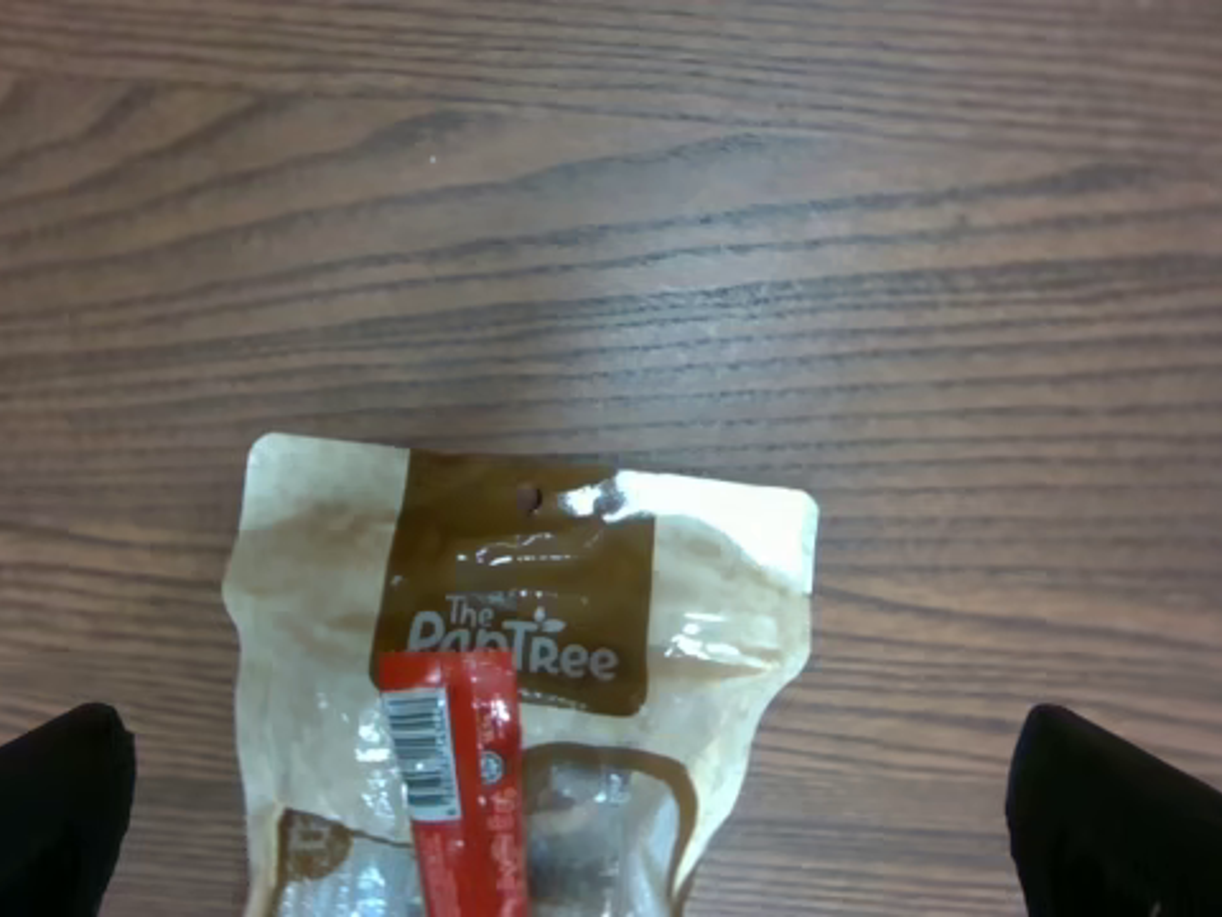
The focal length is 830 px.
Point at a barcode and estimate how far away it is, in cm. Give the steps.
Location: (418, 714)
Opposite edges: (413, 692), (430, 821)
Size in pixels = sqrt((430 - 413)^2 + (821 - 692)^2) = 130 px
Actual size ≈ 3.3 cm
Distance from the camera = focal length * actual size / size in pixels = 830 * 3.3 / 130 = 21.1 cm
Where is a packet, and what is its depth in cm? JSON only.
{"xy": [617, 574], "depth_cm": 22.1}
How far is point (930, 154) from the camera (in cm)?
22.5
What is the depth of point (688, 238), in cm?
22.7
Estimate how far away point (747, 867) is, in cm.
24.2
